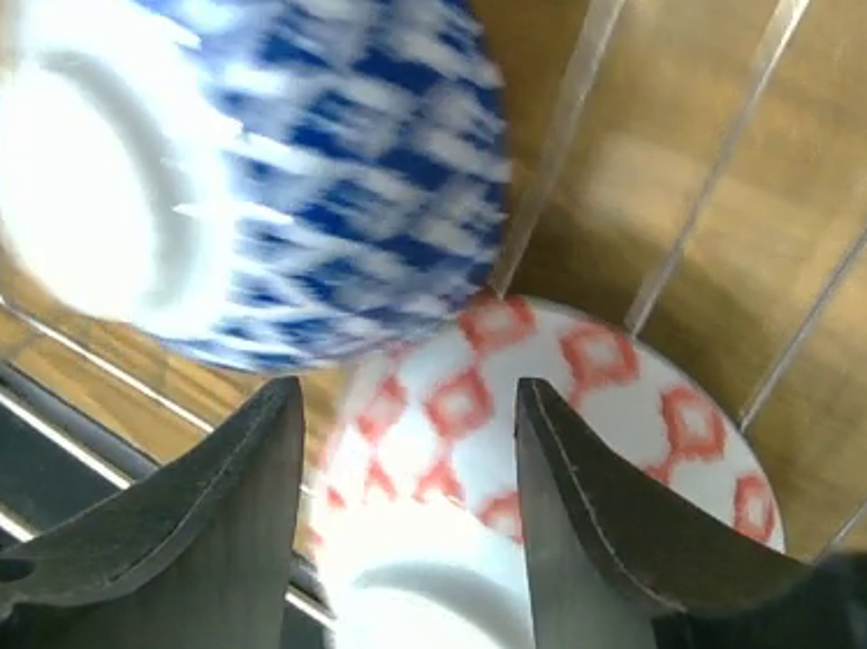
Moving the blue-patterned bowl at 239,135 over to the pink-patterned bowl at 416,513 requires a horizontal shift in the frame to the right.
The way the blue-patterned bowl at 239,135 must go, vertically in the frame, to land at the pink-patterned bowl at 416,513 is down.
